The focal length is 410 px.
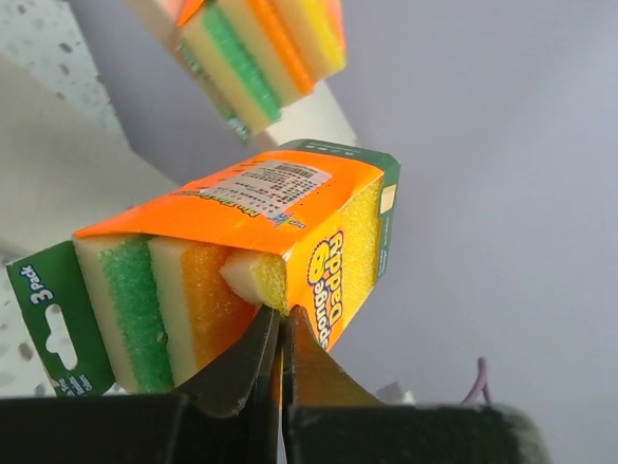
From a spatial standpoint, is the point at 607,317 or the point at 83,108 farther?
the point at 83,108

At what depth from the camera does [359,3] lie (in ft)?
1.826

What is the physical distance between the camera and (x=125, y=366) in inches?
5.70

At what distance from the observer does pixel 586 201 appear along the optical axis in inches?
20.79

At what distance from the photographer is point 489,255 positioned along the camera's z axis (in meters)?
0.583

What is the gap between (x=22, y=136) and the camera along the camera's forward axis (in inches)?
16.75

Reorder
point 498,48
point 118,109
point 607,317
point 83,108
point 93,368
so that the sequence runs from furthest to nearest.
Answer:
point 118,109
point 83,108
point 607,317
point 498,48
point 93,368

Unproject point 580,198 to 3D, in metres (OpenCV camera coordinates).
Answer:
(0.350, -0.044, 0.529)

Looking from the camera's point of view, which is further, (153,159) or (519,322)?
(153,159)

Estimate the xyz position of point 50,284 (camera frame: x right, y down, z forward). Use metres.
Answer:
(-0.085, 0.017, 0.133)

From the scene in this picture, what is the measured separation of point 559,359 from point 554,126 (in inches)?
13.10

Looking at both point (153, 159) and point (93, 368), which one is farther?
point (153, 159)

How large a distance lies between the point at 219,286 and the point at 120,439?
0.350 feet

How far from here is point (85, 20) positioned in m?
0.663

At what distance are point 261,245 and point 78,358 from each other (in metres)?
0.078

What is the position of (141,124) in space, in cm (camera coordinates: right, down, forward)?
(-28.1, -18.0, 68.8)

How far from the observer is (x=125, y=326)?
137 millimetres

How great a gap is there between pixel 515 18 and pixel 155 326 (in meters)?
0.552

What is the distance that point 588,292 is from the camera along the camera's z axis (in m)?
0.555

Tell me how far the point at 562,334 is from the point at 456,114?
0.346 meters

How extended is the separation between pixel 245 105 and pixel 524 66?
0.429 m

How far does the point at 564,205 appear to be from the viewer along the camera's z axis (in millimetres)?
537

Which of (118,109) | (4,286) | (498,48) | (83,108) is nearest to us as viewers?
(4,286)
